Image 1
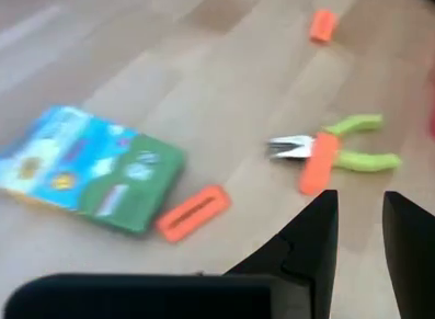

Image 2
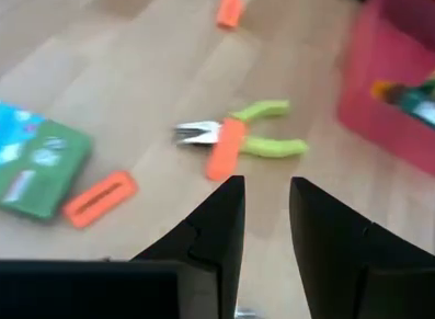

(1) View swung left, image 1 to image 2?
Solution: no
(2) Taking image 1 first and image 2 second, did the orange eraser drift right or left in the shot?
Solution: left
